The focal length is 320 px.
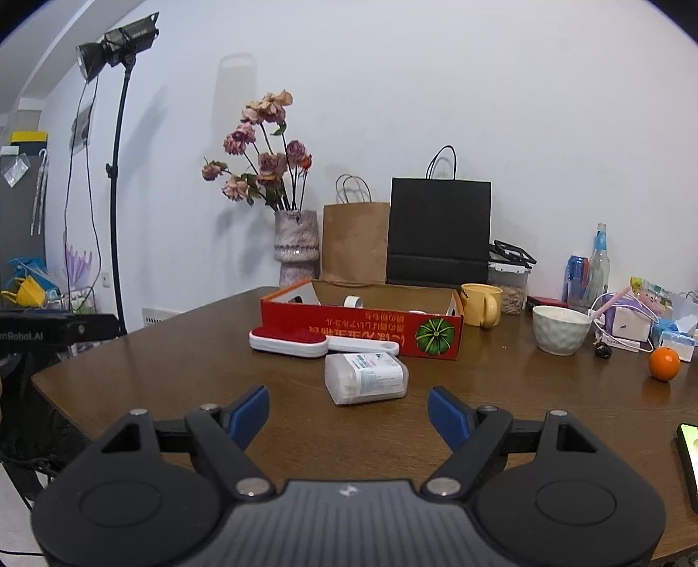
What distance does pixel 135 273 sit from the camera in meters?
1.331

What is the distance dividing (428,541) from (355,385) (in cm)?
31.5

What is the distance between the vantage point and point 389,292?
2.316ft

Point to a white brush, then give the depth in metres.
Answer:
(290, 343), 0.477 metres

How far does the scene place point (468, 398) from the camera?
367mm

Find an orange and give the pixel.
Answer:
[662, 363]

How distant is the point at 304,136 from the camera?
0.914 metres

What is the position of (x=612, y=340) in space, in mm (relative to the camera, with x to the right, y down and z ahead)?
(543, 54, 511)

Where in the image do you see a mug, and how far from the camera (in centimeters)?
(479, 302), 63.8 centimeters

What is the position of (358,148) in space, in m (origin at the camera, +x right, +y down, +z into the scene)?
(0.024, -0.492, 0.872)

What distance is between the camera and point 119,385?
36.3 centimetres

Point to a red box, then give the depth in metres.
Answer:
(361, 333), 0.502 metres

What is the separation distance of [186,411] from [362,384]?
0.671ft

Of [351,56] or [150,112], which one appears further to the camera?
[150,112]

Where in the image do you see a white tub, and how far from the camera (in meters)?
(365, 377), 0.355 meters

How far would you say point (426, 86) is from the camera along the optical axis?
2.476 ft

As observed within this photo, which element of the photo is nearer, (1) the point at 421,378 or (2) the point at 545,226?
(1) the point at 421,378

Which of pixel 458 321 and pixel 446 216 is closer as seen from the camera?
pixel 458 321

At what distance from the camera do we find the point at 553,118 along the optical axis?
2.155ft

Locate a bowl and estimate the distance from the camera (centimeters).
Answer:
[561, 329], 46.3 centimeters

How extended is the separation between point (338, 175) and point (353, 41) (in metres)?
0.487

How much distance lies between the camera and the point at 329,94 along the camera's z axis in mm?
851

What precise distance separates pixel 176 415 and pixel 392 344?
1.031ft
